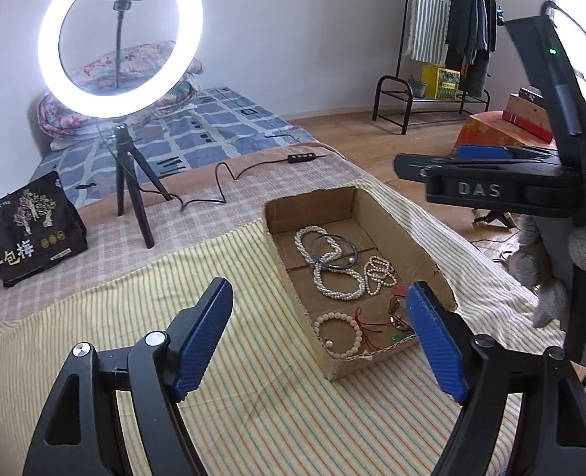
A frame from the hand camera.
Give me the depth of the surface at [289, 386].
26.9 centimetres.
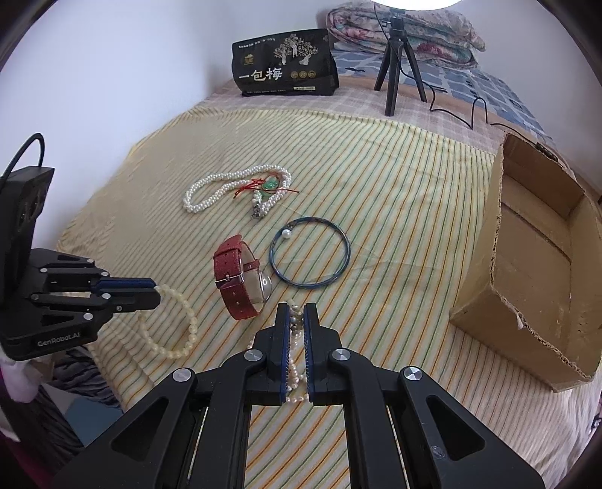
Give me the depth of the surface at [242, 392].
6.1 centimetres.
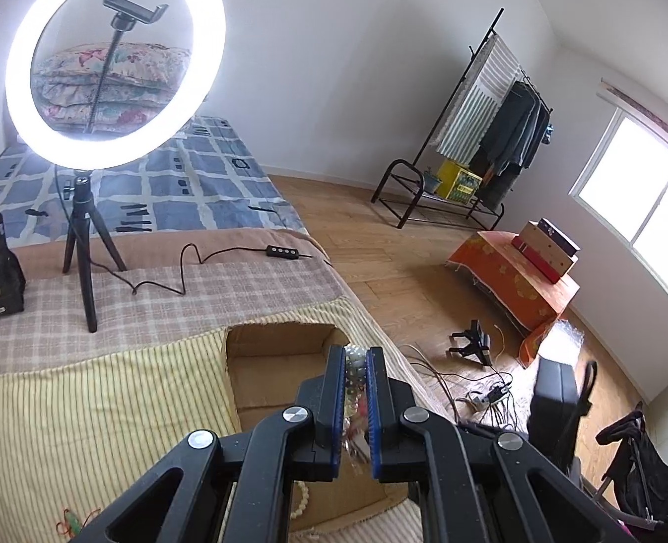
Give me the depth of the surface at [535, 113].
168.9 centimetres.
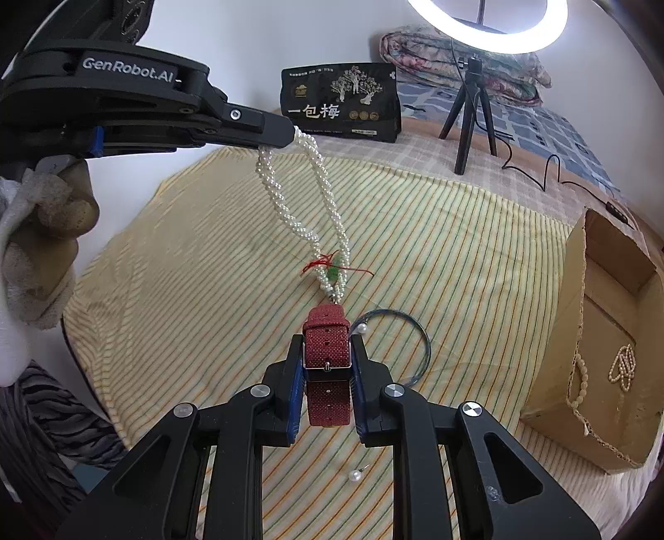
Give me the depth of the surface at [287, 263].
26.0 centimetres.
